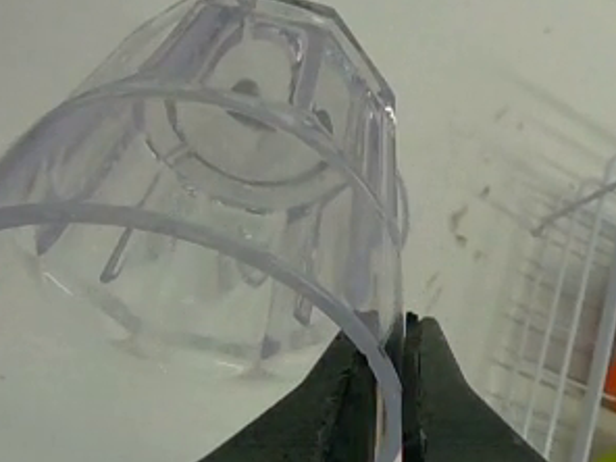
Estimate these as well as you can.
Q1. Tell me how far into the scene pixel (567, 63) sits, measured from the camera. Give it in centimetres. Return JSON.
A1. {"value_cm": 54.2}

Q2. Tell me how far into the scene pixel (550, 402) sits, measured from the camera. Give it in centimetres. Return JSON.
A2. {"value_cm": 49.3}

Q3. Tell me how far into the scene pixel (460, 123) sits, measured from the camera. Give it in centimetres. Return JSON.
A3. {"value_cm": 50.3}

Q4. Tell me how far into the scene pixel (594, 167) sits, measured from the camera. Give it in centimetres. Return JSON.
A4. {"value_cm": 53.5}

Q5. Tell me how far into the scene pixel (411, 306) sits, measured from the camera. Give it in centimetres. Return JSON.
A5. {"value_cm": 46.9}

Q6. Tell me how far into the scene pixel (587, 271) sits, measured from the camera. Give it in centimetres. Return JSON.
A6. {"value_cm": 51.4}

